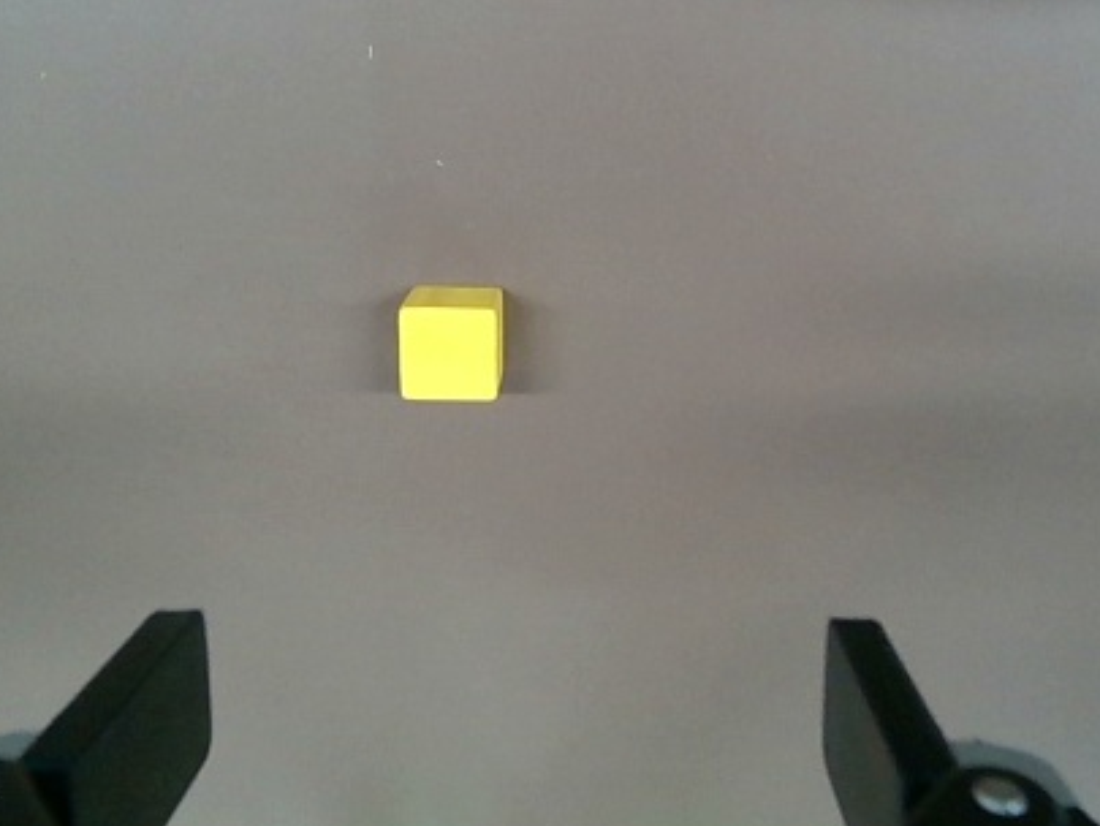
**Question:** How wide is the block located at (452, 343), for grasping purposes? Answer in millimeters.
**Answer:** 54 millimetres

